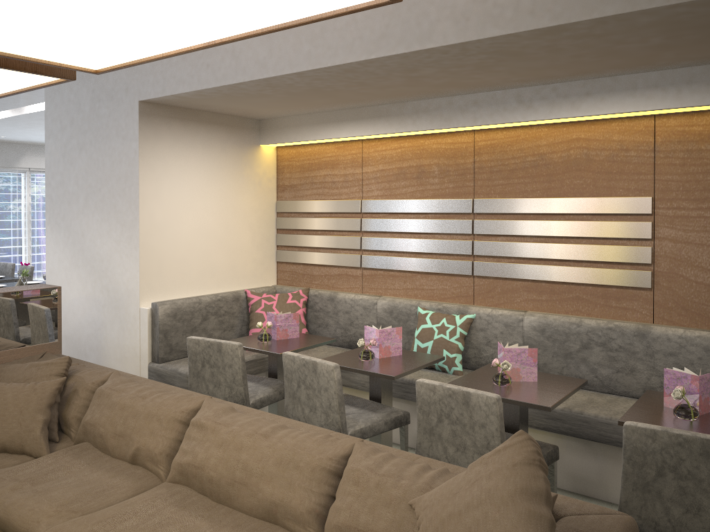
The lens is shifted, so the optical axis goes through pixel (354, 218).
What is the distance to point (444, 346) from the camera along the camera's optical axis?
3.77 metres

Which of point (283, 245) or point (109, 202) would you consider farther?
point (283, 245)

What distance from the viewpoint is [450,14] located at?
8.68 feet

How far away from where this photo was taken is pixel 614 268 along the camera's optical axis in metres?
3.47

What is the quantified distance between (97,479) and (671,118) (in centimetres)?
326

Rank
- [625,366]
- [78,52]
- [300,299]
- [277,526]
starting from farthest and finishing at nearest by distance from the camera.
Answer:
[300,299] → [625,366] → [277,526] → [78,52]

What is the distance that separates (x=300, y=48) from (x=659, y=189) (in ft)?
6.80

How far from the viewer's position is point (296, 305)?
4500mm

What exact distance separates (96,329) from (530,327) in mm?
2977

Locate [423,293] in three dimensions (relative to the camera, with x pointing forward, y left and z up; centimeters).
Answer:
(423, -48, -52)

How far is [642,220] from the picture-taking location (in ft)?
11.1

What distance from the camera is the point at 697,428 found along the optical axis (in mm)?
2269

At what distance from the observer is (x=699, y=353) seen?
121 inches

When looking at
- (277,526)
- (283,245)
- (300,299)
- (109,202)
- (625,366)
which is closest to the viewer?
(277,526)

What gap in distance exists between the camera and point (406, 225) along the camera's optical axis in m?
4.29

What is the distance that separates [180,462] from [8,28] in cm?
165

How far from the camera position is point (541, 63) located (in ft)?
9.82

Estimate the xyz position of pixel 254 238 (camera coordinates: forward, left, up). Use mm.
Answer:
(4870, 801, -166)

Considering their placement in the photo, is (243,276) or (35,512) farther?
(243,276)

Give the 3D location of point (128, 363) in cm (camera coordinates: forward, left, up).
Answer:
(414, 153, -98)

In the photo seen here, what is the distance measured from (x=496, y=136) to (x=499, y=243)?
2.24 ft

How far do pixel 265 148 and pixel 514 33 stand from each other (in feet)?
9.32

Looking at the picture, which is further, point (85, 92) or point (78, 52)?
point (85, 92)
